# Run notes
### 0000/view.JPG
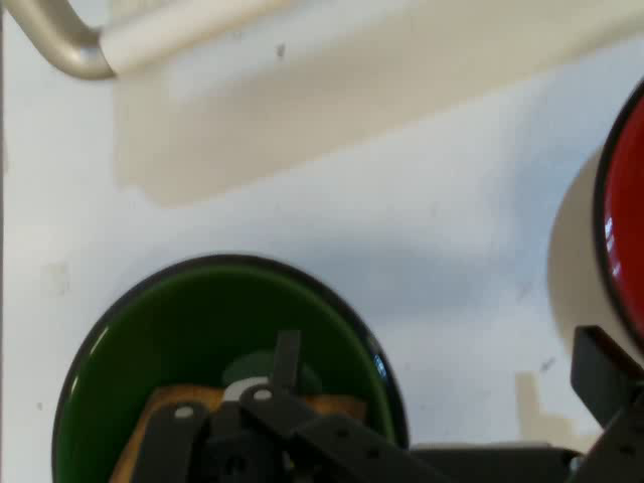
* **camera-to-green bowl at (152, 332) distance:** 28.3 cm
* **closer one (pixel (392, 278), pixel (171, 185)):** Pixel (392, 278)
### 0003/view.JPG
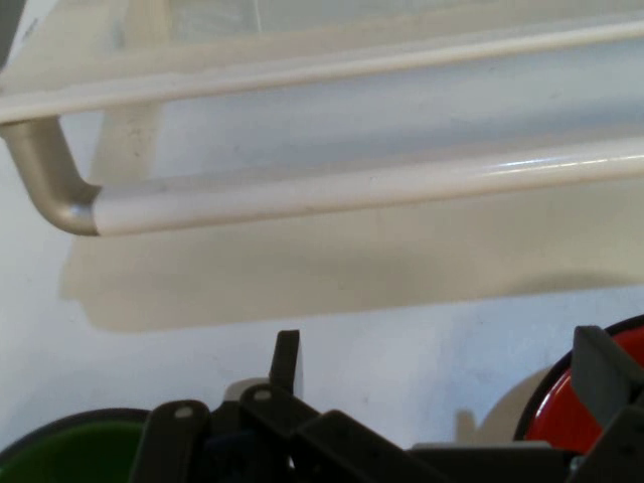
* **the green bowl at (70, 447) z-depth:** 26.4 cm
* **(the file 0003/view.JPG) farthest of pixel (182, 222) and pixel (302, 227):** Pixel (302, 227)
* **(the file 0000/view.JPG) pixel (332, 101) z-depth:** 32.0 cm
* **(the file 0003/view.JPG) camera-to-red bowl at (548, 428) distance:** 24.0 cm
